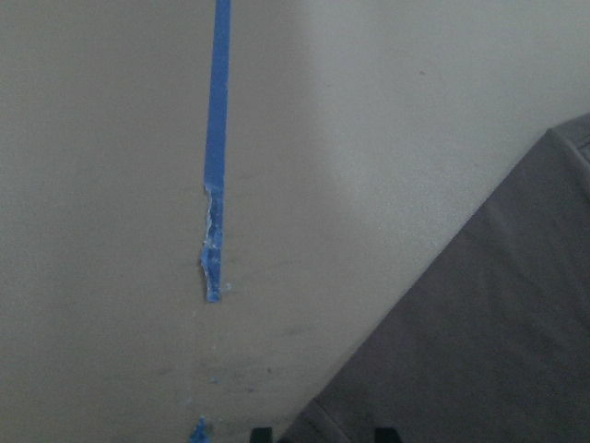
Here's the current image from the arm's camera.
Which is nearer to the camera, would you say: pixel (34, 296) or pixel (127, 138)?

Pixel (34, 296) is in front.

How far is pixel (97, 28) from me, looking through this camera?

It's about 26.1 cm away.

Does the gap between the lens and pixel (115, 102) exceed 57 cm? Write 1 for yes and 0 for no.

0

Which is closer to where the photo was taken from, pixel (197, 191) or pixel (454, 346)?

Pixel (454, 346) sits closer.

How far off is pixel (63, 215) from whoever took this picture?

I'd say 19.5 cm.

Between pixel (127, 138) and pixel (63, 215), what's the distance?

Estimated: 5.1 cm.

